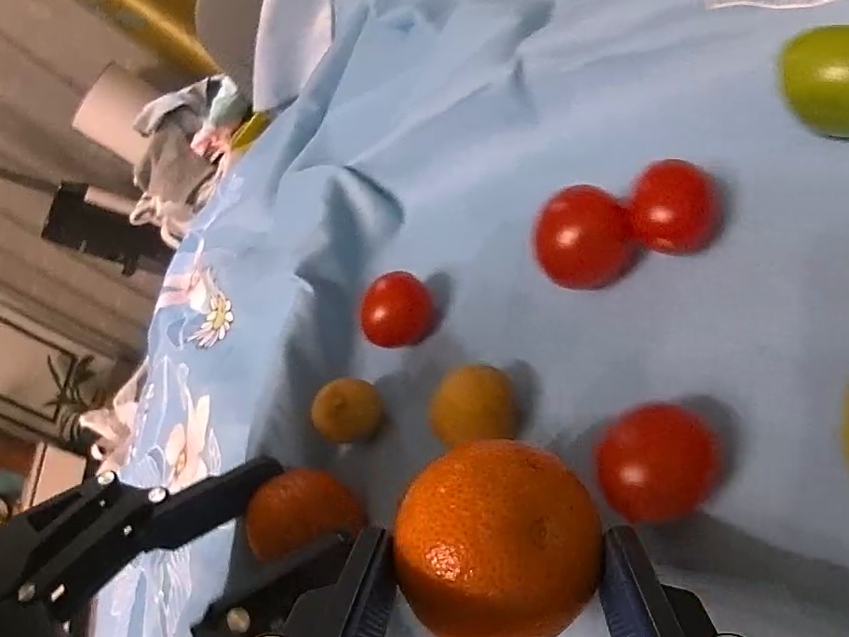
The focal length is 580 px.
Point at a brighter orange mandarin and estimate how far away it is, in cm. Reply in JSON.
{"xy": [498, 545], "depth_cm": 10.0}
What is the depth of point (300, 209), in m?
0.282
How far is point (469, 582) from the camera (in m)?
0.098
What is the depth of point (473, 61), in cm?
23.0
